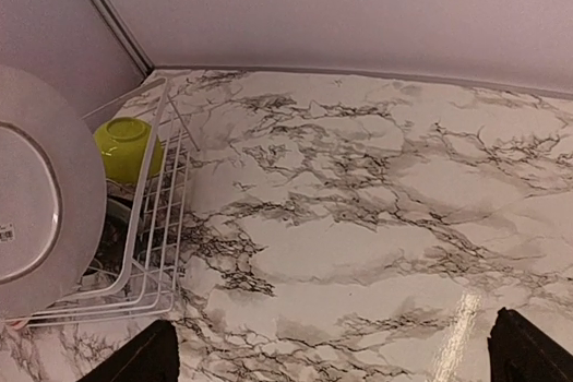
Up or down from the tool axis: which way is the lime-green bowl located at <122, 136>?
down
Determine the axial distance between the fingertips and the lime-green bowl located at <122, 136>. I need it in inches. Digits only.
13.6
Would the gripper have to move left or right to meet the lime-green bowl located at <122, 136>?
left
